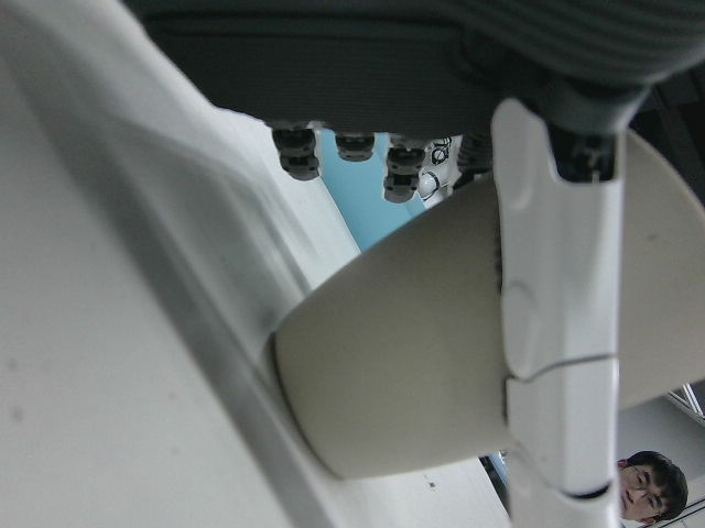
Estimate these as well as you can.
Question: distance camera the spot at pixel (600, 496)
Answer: 3.5 in

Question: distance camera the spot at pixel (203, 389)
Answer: 4.1 in

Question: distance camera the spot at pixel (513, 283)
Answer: 3.3 in

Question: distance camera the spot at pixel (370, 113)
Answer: 3.5 in

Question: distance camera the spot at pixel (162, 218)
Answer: 5.1 in

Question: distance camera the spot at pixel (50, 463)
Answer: 2.5 in

